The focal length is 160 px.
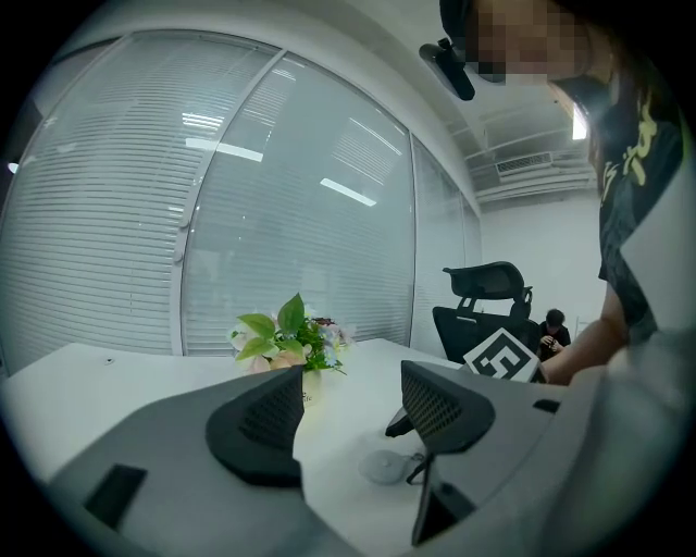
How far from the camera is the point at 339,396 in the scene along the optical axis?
1.019ft

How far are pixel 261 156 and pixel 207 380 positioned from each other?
70.1 cm

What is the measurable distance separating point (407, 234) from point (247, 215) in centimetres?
85.4

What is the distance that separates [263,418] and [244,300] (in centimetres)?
49.3

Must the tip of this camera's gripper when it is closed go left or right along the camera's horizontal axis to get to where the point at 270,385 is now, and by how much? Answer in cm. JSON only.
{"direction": "left", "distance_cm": 4.5}

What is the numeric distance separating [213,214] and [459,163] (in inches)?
115.44

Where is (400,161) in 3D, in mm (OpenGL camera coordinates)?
(360, 835, -957)

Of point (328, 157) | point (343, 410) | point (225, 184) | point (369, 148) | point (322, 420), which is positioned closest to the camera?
point (322, 420)

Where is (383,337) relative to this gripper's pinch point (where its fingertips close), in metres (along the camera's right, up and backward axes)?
(0.176, -0.241, -0.726)

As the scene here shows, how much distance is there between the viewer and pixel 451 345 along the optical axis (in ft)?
2.36

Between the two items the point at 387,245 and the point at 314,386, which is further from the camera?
the point at 387,245

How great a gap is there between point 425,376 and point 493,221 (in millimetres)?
3610

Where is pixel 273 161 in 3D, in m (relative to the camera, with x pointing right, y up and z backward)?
(-0.275, 0.444, -0.493)

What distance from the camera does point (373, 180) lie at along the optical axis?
79.3cm

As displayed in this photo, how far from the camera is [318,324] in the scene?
0.29 metres

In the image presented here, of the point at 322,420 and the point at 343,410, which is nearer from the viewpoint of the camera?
the point at 322,420

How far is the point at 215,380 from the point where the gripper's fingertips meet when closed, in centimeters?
38.2

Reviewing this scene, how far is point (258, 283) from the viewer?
48.5cm

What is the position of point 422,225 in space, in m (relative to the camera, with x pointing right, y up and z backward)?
(0.519, 0.398, -1.064)

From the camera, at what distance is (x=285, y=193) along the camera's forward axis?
531 millimetres

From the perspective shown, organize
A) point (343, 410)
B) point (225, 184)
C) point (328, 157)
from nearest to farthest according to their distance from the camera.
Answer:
point (343, 410) < point (225, 184) < point (328, 157)

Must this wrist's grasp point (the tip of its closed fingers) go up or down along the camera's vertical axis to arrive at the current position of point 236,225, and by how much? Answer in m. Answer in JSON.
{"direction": "up", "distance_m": 0.229}

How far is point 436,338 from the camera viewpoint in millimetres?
1218

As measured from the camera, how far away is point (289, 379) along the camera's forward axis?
8.0 cm

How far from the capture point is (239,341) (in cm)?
21.0

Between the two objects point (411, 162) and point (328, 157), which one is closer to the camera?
point (328, 157)

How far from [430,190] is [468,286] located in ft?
3.22
